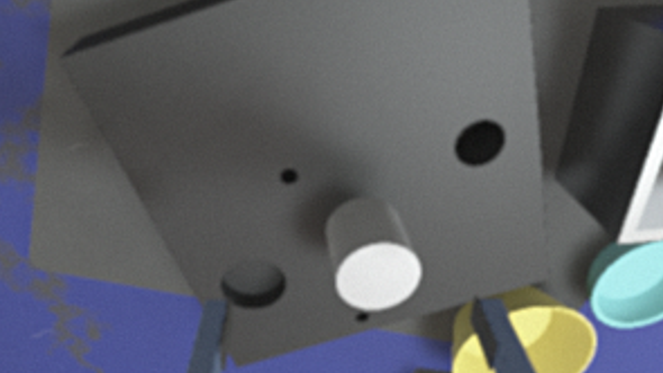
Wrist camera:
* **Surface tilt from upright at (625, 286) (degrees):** 89
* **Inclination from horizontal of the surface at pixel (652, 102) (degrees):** 90
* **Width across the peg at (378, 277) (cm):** 3.1
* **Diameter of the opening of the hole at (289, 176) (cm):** 0.7
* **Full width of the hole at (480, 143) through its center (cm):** 2.1
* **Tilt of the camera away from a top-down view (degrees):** 32
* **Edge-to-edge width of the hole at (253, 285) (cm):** 2.9
